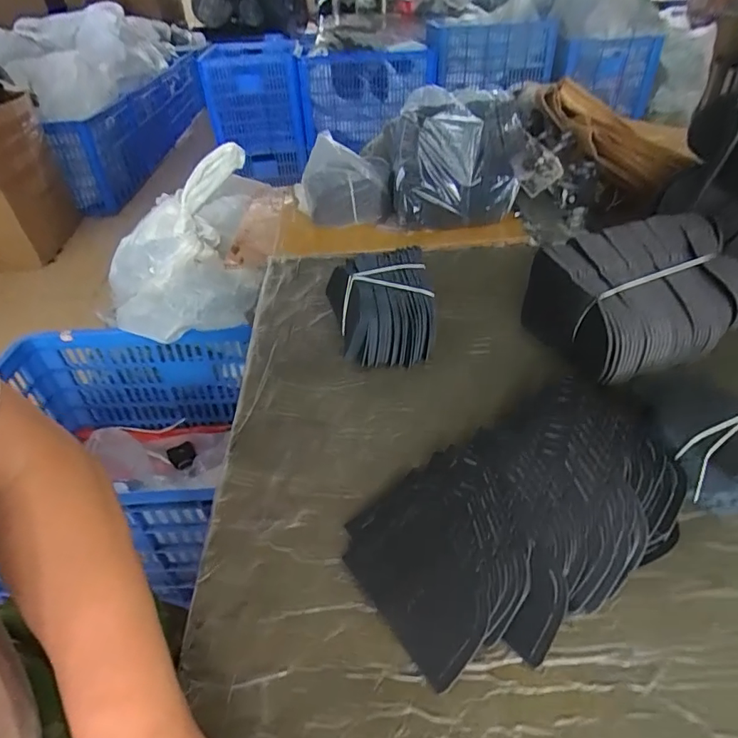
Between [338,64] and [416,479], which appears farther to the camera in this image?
[338,64]

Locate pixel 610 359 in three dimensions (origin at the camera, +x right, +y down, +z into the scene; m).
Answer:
(0.229, -0.009, 0.472)

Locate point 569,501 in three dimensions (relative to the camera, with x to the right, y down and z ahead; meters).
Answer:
(0.155, 0.102, 0.384)

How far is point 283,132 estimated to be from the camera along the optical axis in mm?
2535

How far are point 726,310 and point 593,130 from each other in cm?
39.1

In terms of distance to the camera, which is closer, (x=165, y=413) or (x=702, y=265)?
(x=702, y=265)

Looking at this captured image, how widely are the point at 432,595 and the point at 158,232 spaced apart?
0.879m

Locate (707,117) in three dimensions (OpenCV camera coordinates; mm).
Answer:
(445, -331, 654)

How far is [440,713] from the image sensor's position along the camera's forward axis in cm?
30.3

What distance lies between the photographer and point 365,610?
34.9cm

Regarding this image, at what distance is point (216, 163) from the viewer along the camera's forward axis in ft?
2.915

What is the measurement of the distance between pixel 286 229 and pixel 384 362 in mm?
502

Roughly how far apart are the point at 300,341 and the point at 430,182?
36.8 cm

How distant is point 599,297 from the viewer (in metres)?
0.490

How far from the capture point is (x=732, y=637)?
33.5 centimetres

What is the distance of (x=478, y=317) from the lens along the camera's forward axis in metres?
0.623

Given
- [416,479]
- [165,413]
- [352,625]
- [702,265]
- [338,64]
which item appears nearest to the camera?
[352,625]

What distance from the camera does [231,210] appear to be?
100.6 cm

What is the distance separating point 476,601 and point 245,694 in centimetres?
15.9

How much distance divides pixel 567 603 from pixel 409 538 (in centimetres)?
11.7

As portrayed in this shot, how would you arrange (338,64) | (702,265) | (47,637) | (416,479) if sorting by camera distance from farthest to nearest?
1. (338,64)
2. (702,265)
3. (416,479)
4. (47,637)

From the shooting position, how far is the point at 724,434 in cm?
40.0

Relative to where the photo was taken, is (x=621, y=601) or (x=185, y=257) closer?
(x=621, y=601)
